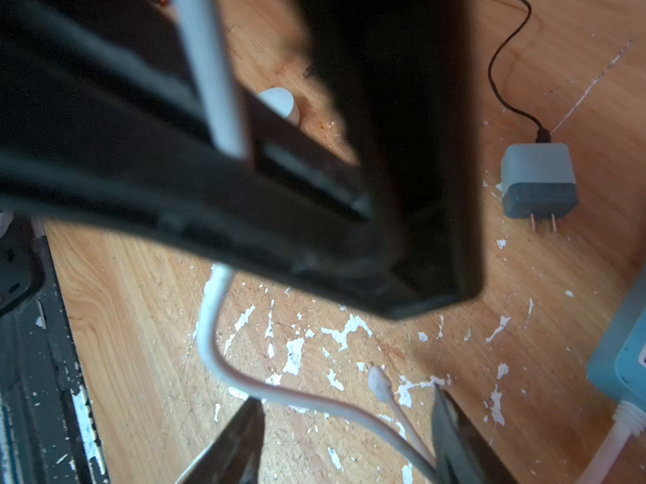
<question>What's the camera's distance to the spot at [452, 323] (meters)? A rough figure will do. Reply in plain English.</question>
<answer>The distance from the camera to the spot at [452, 323] is 0.21 m.</answer>
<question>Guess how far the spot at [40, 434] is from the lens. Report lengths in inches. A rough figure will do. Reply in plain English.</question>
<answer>Along the camera's viewing axis, the spot at [40, 434] is 10 in out.</answer>
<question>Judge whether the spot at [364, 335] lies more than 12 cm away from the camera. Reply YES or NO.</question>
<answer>YES</answer>
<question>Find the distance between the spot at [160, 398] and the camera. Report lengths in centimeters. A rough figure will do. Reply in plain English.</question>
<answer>The camera is separated from the spot at [160, 398] by 25 cm.</answer>
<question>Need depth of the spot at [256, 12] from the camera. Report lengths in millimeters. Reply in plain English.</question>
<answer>The depth of the spot at [256, 12] is 372 mm.</answer>
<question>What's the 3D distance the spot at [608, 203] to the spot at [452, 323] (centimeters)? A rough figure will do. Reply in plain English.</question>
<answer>The segment joining the spot at [608, 203] and the spot at [452, 323] has a length of 14 cm.</answer>
